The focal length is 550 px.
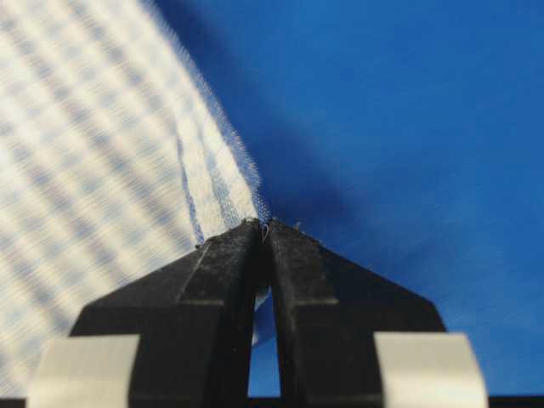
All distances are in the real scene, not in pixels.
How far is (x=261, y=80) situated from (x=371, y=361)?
0.519 ft

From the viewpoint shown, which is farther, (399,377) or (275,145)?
(275,145)

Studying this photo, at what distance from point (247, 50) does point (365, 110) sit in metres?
0.052

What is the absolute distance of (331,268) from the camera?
0.108m

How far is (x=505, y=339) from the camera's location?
0.194 meters

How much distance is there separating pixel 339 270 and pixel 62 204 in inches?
4.79

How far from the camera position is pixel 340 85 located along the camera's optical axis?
0.713 ft

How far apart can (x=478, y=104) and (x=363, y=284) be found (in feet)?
0.472

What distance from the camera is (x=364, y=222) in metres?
0.202

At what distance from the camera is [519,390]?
0.625 feet

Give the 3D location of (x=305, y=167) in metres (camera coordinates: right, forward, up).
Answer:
(0.015, 0.207, 0.017)

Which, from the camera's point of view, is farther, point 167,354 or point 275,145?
point 275,145

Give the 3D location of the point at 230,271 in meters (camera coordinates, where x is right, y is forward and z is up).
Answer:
(-0.007, 0.105, -0.011)

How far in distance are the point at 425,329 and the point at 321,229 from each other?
4.77 inches

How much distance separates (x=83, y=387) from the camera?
0.070m

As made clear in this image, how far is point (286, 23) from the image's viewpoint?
22.2 centimetres

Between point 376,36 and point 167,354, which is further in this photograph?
point 376,36

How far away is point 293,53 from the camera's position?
8.66 inches

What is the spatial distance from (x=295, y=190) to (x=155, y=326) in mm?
130

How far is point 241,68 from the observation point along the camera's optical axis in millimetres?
217

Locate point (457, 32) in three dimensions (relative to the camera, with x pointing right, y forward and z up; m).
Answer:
(0.076, 0.219, 0.071)
